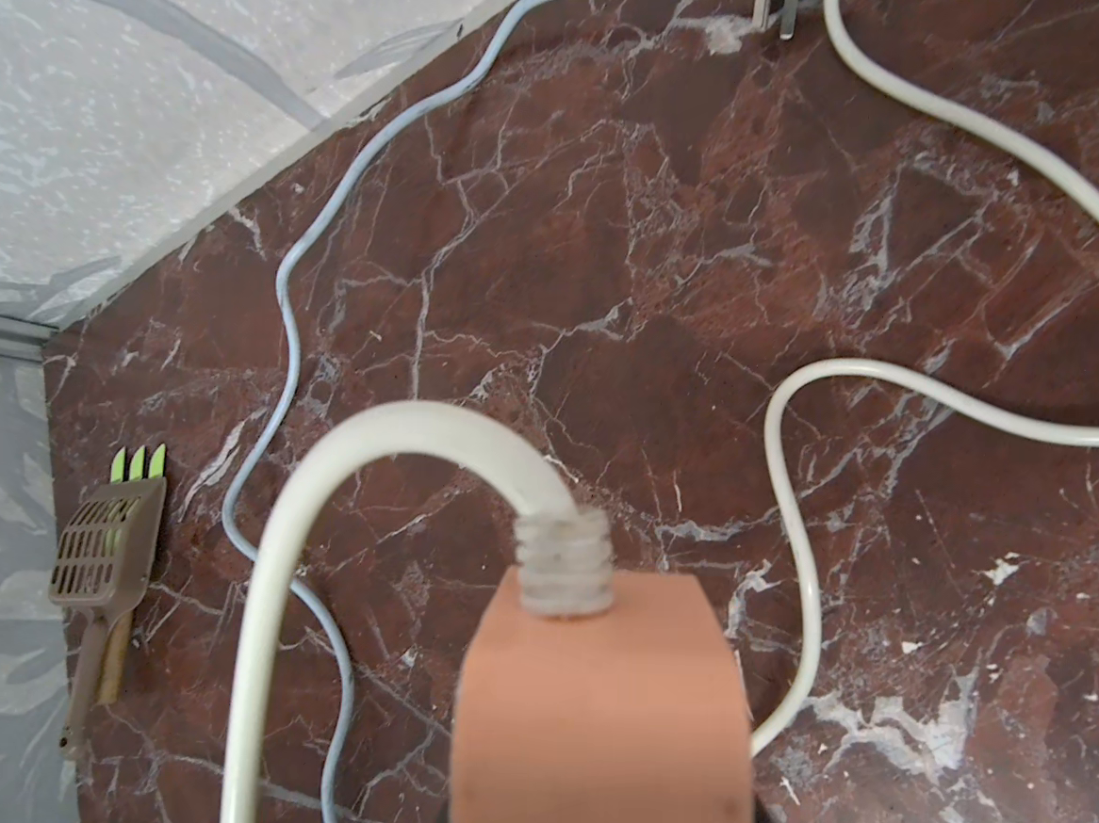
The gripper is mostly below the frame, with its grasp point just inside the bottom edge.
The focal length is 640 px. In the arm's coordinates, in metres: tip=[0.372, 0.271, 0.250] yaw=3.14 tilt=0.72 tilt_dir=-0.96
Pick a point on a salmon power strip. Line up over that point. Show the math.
Salmon power strip: at (595, 720)
Spot straight below the gripper: (600, 791)
Gap right in the picture ~ 0.011 m
Gap up in the picture ~ 0.017 m
Picture right, in the arm's axes = (cos(yaw), sin(yaw)) = (cos(3.14), sin(3.14)) = (-1.000, 0.002)
Picture up, in the arm's axes = (-sin(yaw), cos(yaw)) = (-0.002, -1.000)
Move = gap right * picture right + gap up * picture up = 0.011 * (-1.000, 0.002) + 0.017 * (-0.002, -1.000) = (-0.011, -0.017) m
New position = tip + move = (0.372, 0.271) + (-0.011, -0.017) = (0.361, 0.254) m
Length of the move = sqrt((-0.011)**2 + (-0.017)**2) = 0.02025 m
Already lined up (within 0.02 m)? 0.02025 >= 0.02, so no
